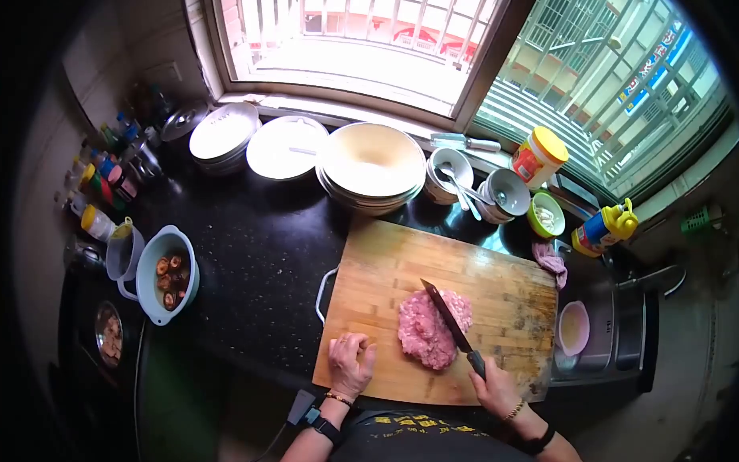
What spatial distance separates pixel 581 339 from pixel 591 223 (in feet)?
1.438

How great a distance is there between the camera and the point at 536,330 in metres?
0.431

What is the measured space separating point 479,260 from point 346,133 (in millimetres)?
419

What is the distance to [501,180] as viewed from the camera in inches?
19.43

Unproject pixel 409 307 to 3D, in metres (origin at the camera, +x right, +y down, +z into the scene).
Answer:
(0.075, 0.145, 0.444)

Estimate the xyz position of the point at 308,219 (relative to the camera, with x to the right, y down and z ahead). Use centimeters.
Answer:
(-13.8, -2.5, 53.7)

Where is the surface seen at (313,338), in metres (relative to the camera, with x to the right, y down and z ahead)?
(-0.111, 0.205, 0.430)

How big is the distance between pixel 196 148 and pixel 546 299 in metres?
0.944

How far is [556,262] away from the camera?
504 millimetres

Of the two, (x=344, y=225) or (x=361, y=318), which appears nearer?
(x=361, y=318)

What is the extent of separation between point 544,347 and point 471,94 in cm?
61.9

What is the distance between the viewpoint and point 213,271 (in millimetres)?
463

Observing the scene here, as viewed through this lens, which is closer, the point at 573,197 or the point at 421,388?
the point at 421,388

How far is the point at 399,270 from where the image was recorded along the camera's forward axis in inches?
19.09

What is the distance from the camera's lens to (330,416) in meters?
0.298

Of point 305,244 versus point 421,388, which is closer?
point 421,388

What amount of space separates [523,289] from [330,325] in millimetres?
438

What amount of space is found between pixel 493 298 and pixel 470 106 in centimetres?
44.3

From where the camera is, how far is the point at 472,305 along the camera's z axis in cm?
46.3

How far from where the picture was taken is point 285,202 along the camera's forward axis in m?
0.559

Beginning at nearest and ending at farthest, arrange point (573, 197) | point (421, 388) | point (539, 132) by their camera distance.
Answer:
point (421, 388), point (539, 132), point (573, 197)

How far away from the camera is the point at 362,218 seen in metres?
0.515

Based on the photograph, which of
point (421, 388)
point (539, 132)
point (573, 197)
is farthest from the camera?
point (573, 197)
